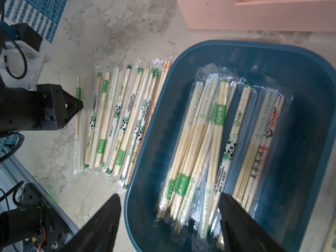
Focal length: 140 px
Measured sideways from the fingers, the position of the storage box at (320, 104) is 13.4 cm right.
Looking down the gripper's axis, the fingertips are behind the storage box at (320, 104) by 6.0 cm.
